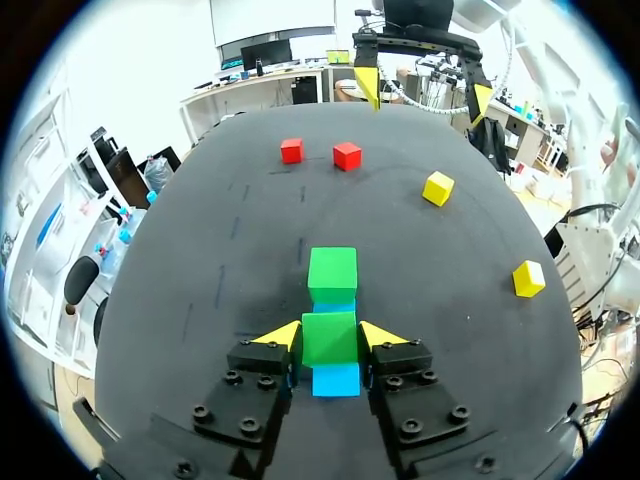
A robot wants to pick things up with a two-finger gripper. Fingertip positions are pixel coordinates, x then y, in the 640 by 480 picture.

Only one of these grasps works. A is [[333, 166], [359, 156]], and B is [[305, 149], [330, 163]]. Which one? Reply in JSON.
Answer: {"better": "A", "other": "finger_hits_object"}

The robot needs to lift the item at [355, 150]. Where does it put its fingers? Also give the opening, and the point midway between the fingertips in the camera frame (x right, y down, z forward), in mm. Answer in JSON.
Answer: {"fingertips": [[331, 154], [358, 171]], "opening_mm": 63, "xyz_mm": [22, -124, 301]}

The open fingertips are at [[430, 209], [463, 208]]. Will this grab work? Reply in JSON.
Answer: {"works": false, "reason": "slips"}

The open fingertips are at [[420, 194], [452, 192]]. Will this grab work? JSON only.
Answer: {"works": true}

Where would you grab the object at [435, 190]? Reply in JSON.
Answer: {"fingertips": [[421, 184], [453, 203]]}

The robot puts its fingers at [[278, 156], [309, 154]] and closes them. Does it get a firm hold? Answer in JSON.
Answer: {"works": true}

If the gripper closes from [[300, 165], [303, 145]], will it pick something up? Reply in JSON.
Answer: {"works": true}

